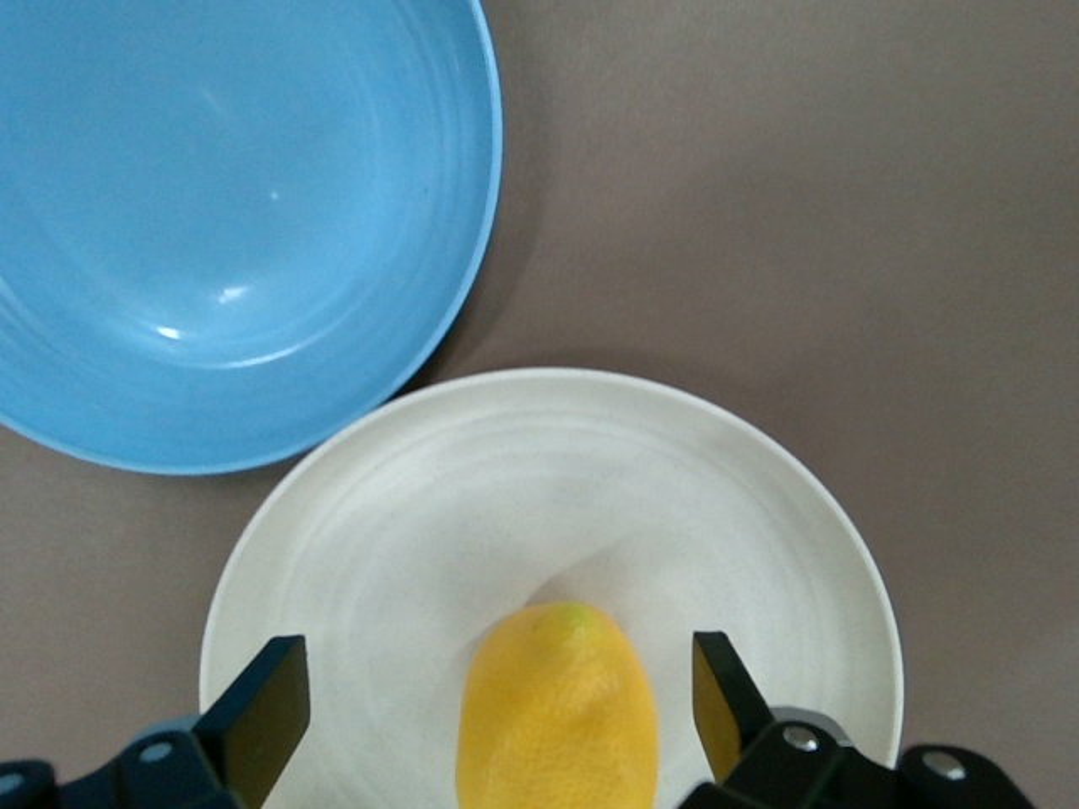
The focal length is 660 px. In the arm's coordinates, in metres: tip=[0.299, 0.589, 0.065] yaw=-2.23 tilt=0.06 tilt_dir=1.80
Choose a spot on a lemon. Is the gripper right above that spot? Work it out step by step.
Lemon: at (557, 710)
Going straight down, the gripper lands at: (516, 557)
Gap right in the picture ~ 0.014 m
Gap up in the picture ~ -0.025 m
Picture right, in the arm's axes = (cos(yaw), sin(yaw)) = (cos(-2.23), sin(-2.23)) = (-0.612, -0.790)
Picture up, in the arm's axes = (-sin(yaw), cos(yaw)) = (0.790, -0.612)
Move = gap right * picture right + gap up * picture up = 0.014 * (-0.612, -0.790) + (-0.025) * (0.790, -0.612) = (-0.028, 0.004) m
Target = tip + move = (0.299, 0.589) + (-0.028, 0.004) = (0.271, 0.593) m
Length of the move = sqrt((-0.028)**2 + 0.004**2) = 0.028 m
Lined up (within 0.02 m)? 0.028 >= 0.02, so no
